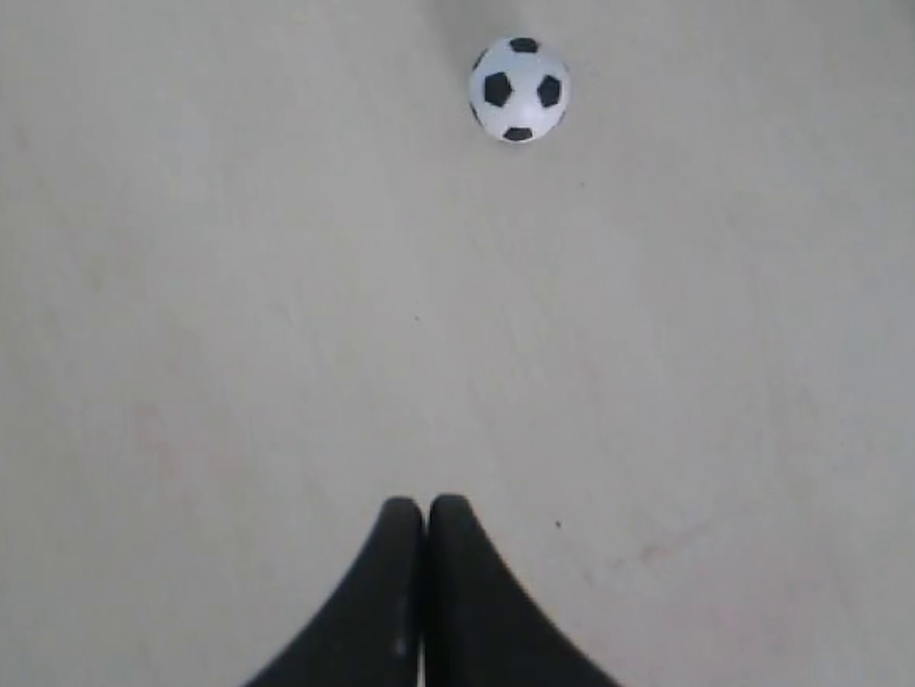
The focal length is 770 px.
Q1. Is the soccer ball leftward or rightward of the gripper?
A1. right

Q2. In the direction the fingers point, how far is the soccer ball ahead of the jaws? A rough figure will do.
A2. ~168 millimetres

